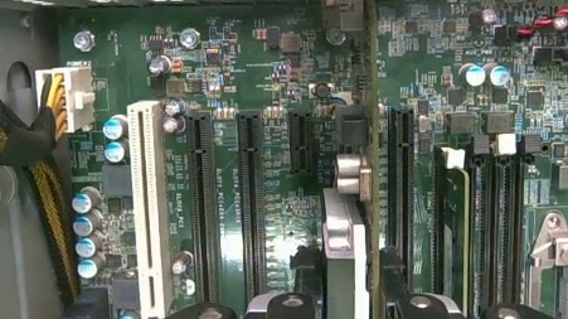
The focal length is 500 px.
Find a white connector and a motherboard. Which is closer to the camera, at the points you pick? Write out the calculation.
White connector: pixel (77, 82), depth ≈ 18.5 cm
Motherboard: pixel (548, 167), depth ≈ 21.3 cm
Depths: 18.5 < 21.3
Closer to the camera: white connector
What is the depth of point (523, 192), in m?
0.209
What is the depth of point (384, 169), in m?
0.207
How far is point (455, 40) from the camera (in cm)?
20.5
